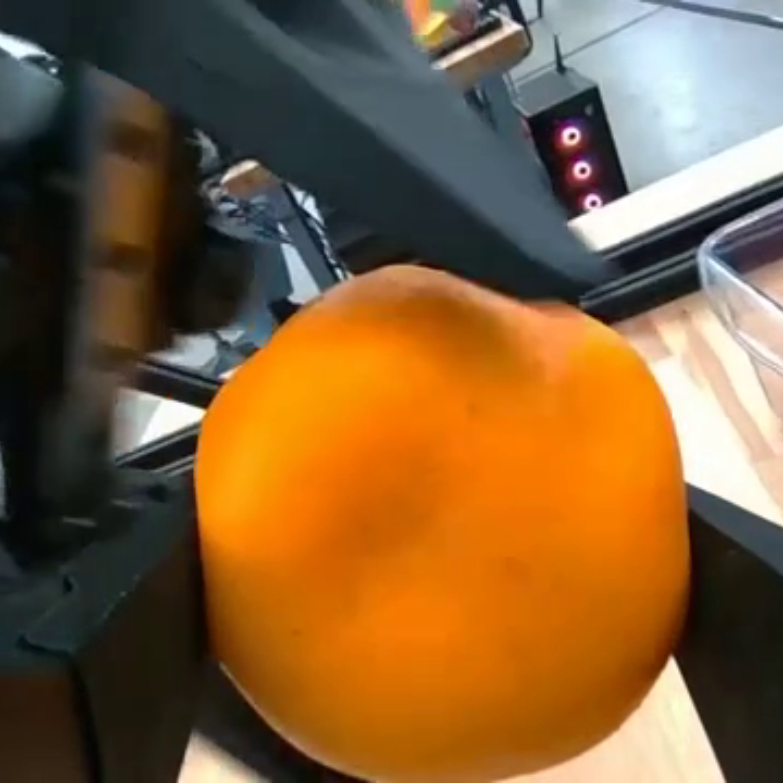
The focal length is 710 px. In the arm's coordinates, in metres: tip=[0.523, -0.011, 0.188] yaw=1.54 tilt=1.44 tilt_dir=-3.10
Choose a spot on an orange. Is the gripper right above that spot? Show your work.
Orange: at (442, 523)
Going straight down, the gripper lands at: (441, 507)
Error right in the picture ≈ 0.005 m
Error up in the picture ≈ -0.019 m
Picture right, in the arm's axes = (cos(yaw), sin(yaw)) = (cos(1.54), sin(1.54)) = (0.031, 1.000)
Picture up, in the arm's axes = (-sin(yaw), cos(yaw)) = (-1.000, 0.031)
Move = error right × picture right + error up × picture up = 0.005 × (0.031, 1.000) + (-0.019) × (-1.000, 0.031) = (0.019, 0.004) m
Goal = tip + move = (0.523, -0.011) + (0.019, 0.004) = (0.542, -0.007) m
Length of the move = √(0.019² + 0.004²) = 0.019 m
Lined up (within 0.02 m)? 0.019 < 0.02, so yes
